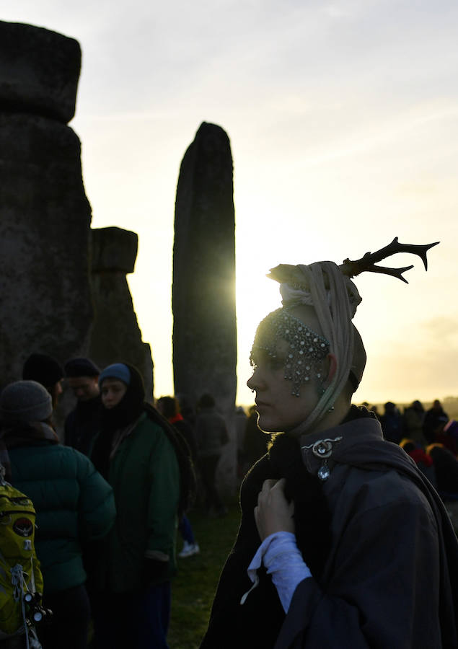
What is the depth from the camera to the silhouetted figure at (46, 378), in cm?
469.1
